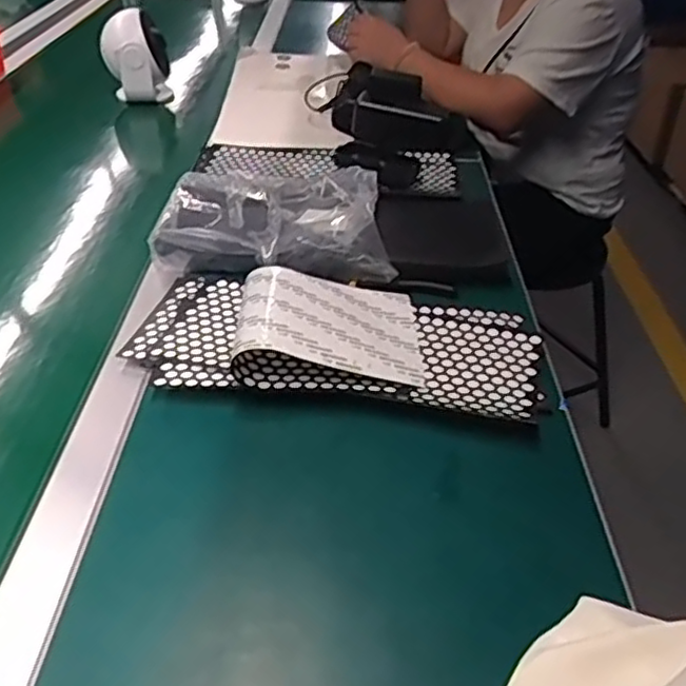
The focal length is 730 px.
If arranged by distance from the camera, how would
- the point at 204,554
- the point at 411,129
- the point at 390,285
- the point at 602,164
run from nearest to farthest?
1. the point at 204,554
2. the point at 390,285
3. the point at 411,129
4. the point at 602,164

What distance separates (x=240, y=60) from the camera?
4.575 ft

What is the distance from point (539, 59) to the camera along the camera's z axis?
3.649 ft

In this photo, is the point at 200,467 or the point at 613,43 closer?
the point at 200,467

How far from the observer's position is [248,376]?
0.58 meters

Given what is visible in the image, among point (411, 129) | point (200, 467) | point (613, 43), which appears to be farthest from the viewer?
point (613, 43)

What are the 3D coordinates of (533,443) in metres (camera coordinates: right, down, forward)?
(0.143, 0.075, 0.541)

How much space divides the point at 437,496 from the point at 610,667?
0.25 meters

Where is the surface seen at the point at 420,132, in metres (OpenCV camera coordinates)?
(0.104, -0.282, 0.972)

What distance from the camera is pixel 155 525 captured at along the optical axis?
48.5cm

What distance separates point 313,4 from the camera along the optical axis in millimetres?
1957

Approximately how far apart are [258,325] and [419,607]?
253 millimetres

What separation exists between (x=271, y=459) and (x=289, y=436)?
0.98 inches

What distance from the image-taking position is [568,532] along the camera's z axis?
19.37 inches

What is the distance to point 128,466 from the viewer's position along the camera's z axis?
524mm

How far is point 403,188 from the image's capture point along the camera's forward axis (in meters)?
0.89

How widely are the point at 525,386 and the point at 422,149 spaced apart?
0.48 meters

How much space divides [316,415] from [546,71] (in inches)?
32.19

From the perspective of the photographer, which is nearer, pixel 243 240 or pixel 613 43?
pixel 243 240

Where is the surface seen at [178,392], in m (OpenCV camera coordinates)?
(-0.130, 0.039, 0.577)

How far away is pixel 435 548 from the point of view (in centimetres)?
48.0

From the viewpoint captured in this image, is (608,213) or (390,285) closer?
(390,285)

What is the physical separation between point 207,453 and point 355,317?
0.18 metres
